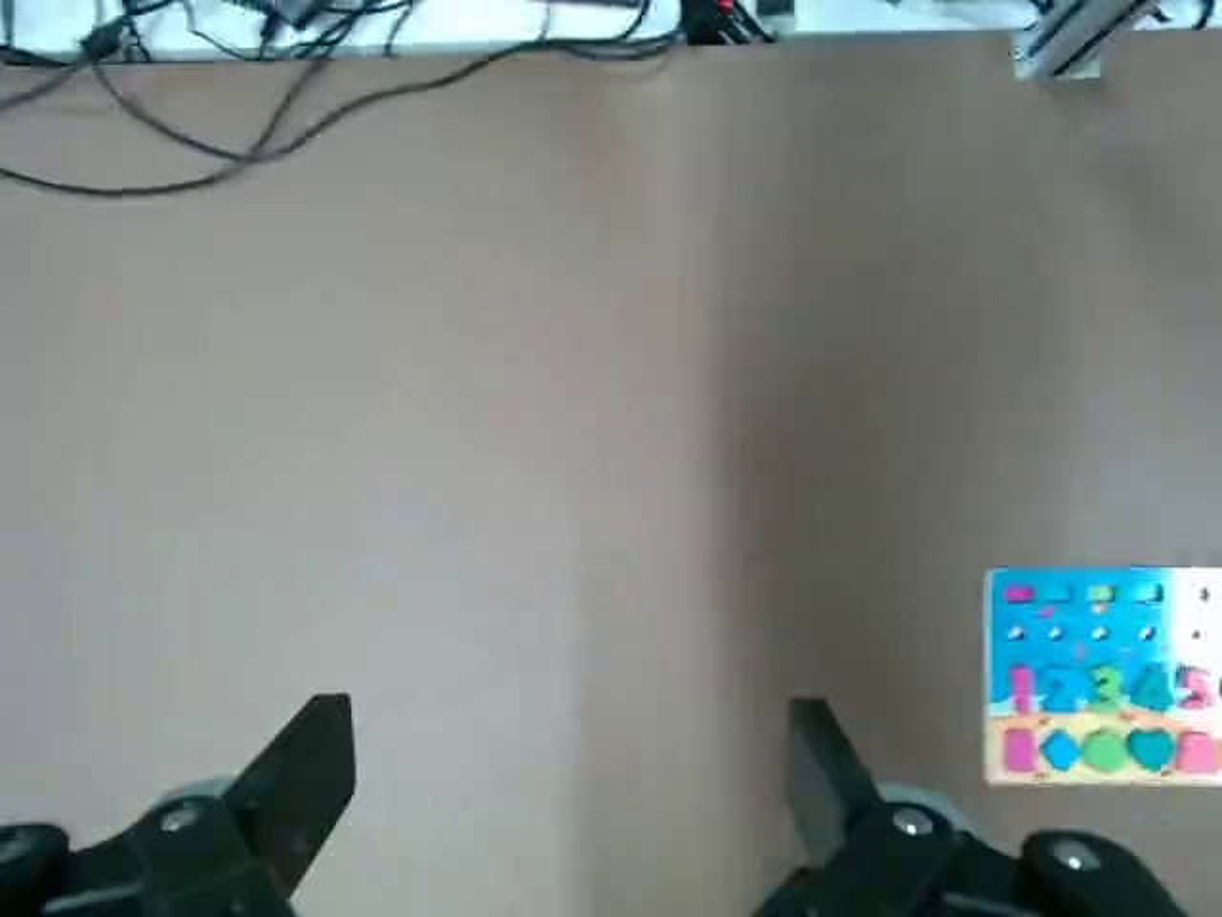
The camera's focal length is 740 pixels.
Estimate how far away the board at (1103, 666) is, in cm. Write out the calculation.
Real size ≈ 17.8 cm
Edges: (1103, 568), (1103, 782)
Apparent size = 782 - 568 = 214 px
Depth = focal length · real size / apparent size = 740 · 17.8 / 214 = 61.6 cm
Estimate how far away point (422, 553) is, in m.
0.62
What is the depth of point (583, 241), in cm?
61.7
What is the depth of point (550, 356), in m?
0.62
